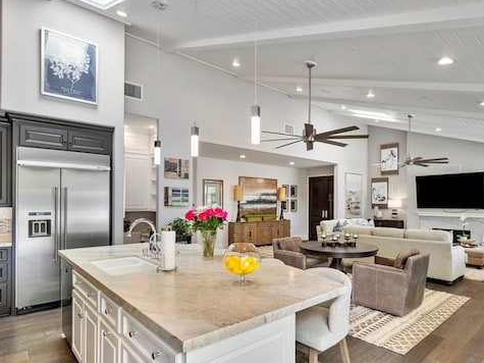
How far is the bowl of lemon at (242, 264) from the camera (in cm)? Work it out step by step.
Edges: (242, 242), (242, 281)
Physical span ≈ 22.8 cm
Span in pixels = 281 − 242 = 39 px
Focal length ≈ 320 px
Depth = focal length × physical span ÷ span in pixels = 320 × 22.8 ÷ 39 = 187.1 cm
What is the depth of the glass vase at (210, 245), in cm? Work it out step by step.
Edges: (209, 230), (209, 258)
Physical span ≈ 23.2 cm
Span in pixels = 258 − 230 = 28 px
Depth = focal length × physical span ÷ span in pixels = 320 × 23.2 ÷ 28 = 265.1 cm
